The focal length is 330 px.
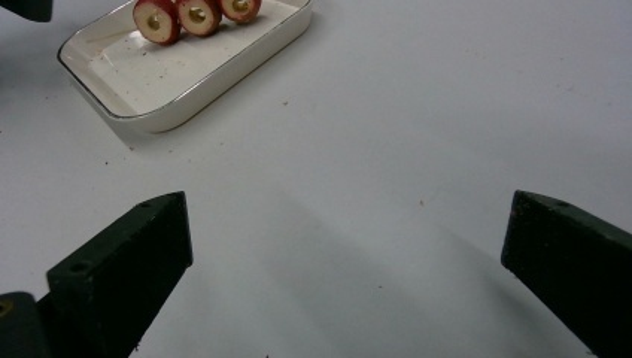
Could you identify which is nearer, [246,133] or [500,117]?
[500,117]

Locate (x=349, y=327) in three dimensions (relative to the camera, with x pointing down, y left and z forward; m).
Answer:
(0.049, -0.011, 0.105)

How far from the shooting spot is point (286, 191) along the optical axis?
0.14m

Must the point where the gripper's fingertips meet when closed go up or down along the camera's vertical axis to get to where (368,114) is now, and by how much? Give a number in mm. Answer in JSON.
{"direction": "up", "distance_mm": 38}

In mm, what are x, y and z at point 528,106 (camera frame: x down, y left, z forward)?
(-32, -94, 142)

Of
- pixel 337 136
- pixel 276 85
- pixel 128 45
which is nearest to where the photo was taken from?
pixel 337 136

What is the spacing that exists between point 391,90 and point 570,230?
0.373 feet

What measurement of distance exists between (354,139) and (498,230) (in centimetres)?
7.0

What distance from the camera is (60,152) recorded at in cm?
19.2

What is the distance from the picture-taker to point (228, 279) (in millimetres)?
124

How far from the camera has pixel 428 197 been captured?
4.99 inches

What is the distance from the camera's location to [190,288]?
125 mm

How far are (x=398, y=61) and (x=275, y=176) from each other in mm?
94

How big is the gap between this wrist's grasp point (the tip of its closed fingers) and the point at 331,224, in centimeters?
2.0

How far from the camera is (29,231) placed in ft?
0.52

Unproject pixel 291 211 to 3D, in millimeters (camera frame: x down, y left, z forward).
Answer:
(14, 10, 136)

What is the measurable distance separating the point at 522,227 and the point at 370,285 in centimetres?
5.2

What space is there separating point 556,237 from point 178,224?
0.295ft

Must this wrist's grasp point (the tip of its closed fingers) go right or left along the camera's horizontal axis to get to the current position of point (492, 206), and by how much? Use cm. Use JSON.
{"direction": "right", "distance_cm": 5.7}

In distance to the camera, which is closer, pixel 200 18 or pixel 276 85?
pixel 276 85

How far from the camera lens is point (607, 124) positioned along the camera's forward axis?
0.13 metres

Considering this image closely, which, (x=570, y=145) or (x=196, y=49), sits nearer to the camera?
(x=570, y=145)

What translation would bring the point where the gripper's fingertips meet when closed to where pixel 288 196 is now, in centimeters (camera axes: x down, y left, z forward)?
(0.1, 2.1, 2.8)

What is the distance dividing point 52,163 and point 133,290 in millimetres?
171

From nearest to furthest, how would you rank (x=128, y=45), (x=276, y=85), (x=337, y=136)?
(x=337, y=136), (x=276, y=85), (x=128, y=45)

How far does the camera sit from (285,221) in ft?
0.44

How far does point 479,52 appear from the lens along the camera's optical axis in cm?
16.8
